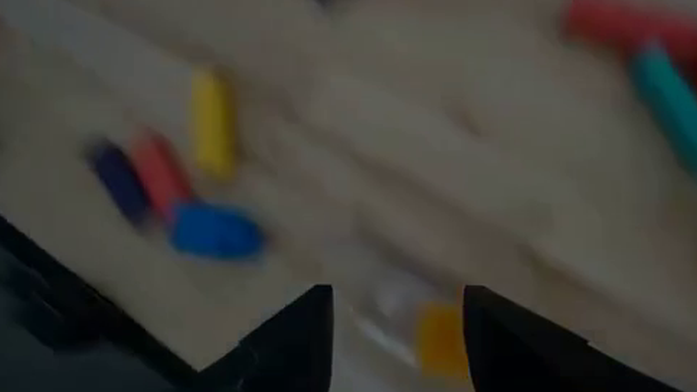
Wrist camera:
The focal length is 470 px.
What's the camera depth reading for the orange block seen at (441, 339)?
approximately 10.2 in
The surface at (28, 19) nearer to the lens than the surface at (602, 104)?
no
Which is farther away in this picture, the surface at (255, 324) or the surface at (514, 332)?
the surface at (255, 324)
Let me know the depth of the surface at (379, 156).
approximately 12.8 in
